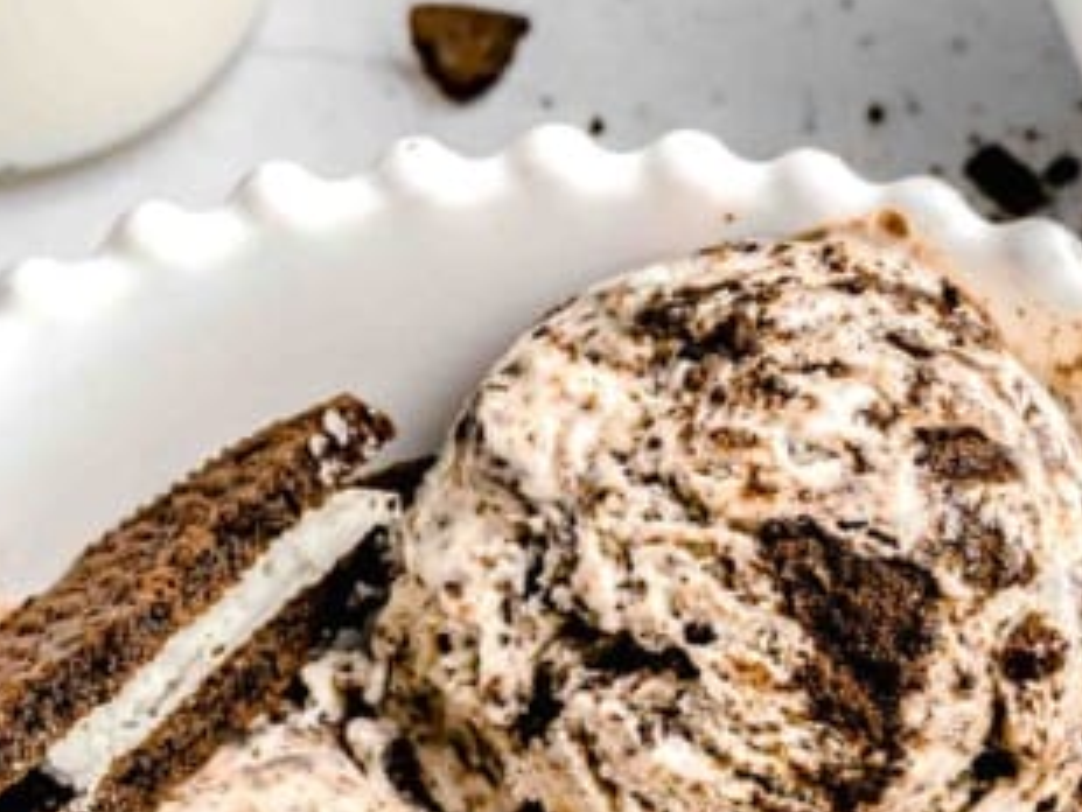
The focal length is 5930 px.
Would the spot at pixel (1066, 666) be farther from the viewpoint than the spot at pixel (152, 15)?
no

How far into the scene is the chocolate cookie half near (148, 649), counting from the camera (centimeters)?
46.0 cm

Give an estimate of the distance between the chocolate cookie half near (148, 649) and the white cream filling near (215, 635). In centimeters, please.
1.0 cm

